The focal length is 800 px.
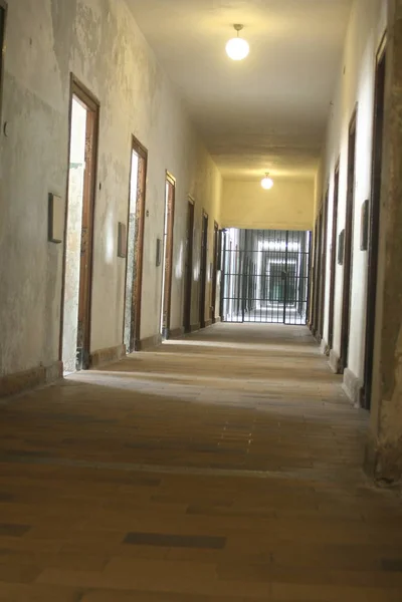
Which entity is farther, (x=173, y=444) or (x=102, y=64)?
(x=102, y=64)

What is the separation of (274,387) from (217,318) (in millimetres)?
14401

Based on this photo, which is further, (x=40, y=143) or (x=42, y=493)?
(x=40, y=143)

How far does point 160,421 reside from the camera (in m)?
4.64

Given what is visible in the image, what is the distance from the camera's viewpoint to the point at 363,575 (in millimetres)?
2191

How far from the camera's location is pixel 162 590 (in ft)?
6.64

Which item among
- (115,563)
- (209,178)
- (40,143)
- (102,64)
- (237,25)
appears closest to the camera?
(115,563)

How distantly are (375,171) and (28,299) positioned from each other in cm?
258

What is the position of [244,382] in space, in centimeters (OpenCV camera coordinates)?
(37, 68, 671)

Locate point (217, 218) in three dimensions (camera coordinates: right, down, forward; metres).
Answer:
(0.41, -2.03, 19.66)

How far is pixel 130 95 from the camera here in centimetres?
890

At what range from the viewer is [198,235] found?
51.9 feet

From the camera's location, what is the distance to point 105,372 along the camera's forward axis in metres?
7.21

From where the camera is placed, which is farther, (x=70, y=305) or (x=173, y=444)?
(x=70, y=305)

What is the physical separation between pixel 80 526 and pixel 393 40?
87.4 inches

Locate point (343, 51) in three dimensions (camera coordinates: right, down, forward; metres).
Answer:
(1.71, -3.00, 9.65)

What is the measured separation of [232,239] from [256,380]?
70.9 feet

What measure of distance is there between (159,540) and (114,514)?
1.05 feet

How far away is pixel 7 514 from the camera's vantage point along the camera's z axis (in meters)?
2.65

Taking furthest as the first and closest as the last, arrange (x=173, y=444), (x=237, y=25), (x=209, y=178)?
(x=209, y=178) > (x=237, y=25) > (x=173, y=444)

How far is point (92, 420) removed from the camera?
4.59 metres

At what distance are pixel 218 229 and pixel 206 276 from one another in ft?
8.86

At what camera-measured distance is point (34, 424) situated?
14.4 feet
